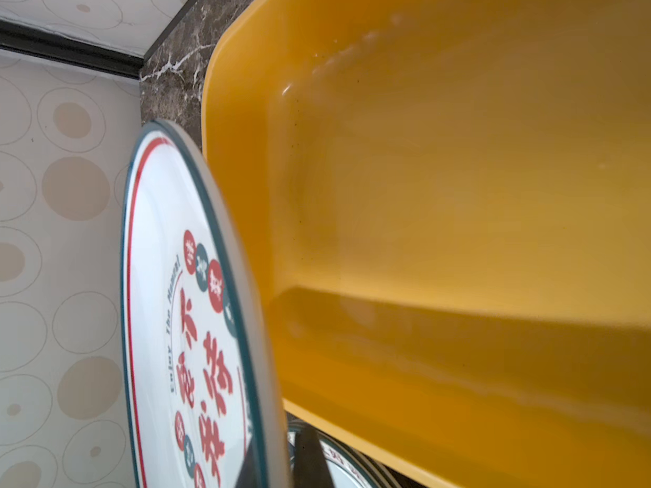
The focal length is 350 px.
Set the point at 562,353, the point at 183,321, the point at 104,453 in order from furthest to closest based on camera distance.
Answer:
the point at 104,453 > the point at 562,353 > the point at 183,321

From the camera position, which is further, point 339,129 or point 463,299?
point 339,129

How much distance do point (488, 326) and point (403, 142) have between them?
0.11 m

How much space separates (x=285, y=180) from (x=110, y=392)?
22.47 inches

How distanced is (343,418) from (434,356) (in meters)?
0.07

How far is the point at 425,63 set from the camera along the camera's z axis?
21.9 centimetres

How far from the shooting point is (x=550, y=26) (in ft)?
0.59

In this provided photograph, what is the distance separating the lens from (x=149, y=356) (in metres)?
0.20

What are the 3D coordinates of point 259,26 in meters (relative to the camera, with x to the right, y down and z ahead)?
(-0.046, -0.137, 0.234)

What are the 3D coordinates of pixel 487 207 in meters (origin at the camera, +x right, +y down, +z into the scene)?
(0.085, -0.018, 0.200)

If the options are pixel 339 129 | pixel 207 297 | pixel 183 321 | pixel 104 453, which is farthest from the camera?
pixel 104 453

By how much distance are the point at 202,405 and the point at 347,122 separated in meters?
0.20

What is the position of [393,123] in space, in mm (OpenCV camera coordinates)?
(42, -73, 235)

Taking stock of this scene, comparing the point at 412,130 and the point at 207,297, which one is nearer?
the point at 207,297

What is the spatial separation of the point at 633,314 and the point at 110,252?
695 mm

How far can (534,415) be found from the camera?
0.18m

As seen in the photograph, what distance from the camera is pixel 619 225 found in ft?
0.55

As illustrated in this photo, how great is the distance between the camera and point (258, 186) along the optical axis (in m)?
0.30

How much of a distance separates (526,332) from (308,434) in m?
0.15

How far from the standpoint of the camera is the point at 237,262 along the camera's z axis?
7.3 centimetres

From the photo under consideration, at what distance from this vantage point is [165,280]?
0.18 metres

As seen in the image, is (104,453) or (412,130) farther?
(104,453)

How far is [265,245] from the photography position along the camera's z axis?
0.30m
